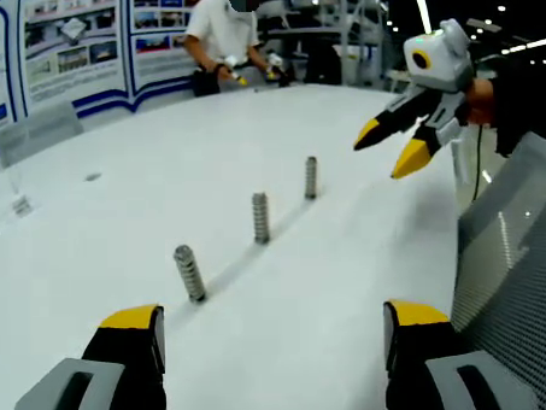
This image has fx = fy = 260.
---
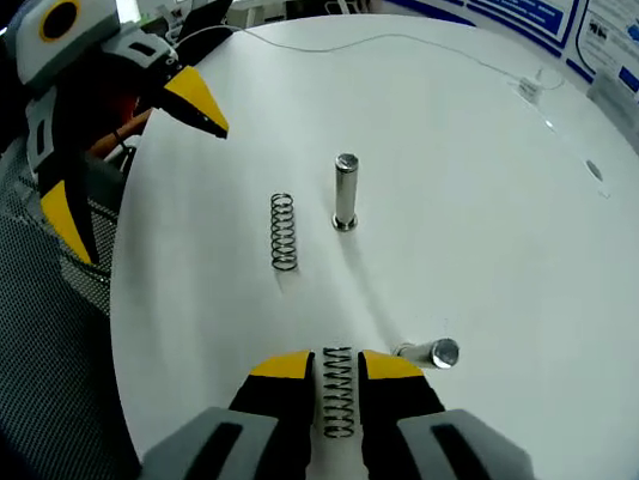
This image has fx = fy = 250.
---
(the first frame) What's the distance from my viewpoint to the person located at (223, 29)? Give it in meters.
~1.220 m
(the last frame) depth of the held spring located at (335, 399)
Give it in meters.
~0.116 m
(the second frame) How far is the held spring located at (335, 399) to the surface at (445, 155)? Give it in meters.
~0.207 m
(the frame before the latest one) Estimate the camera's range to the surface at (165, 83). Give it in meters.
~2.183 m
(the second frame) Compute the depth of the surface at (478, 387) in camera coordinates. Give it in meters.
~0.109 m
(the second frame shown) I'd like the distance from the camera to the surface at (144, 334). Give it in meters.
~0.136 m
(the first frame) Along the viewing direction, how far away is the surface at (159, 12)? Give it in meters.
~1.740 m
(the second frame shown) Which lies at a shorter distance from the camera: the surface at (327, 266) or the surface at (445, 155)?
the surface at (327, 266)
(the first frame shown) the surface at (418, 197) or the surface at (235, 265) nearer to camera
the surface at (235, 265)
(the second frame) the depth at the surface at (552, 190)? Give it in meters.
~0.171 m
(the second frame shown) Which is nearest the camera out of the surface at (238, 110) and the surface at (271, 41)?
the surface at (238, 110)
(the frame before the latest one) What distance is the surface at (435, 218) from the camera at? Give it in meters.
~0.294 m
